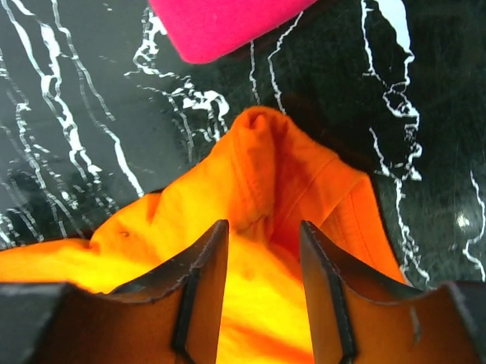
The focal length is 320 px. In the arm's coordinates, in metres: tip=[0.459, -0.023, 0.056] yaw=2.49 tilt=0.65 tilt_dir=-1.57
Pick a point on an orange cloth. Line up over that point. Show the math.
Orange cloth: at (266, 179)
Spot straight below the gripper: (287, 201)
Gap right in the image ≈ -0.010 m
Gap up in the image ≈ 0.014 m
Image right, in the arm's axes = (cos(yaw), sin(yaw)) = (cos(2.49), sin(2.49)) = (-0.795, 0.606)
Image up, in the arm's axes = (-sin(yaw), cos(yaw)) = (-0.606, -0.795)
Move = gap right × image right + gap up × image up = -0.010 × (-0.795, 0.606) + 0.014 × (-0.606, -0.795) = (-0.001, -0.017) m
Goal = tip + move = (0.459, -0.023) + (-0.001, -0.017) = (0.458, -0.040) m
Distance to move = √((-0.001)² + (-0.017)²) = 0.017 m
Lined up to begin with (within 0.02 m)? 0.017 < 0.02, so yes
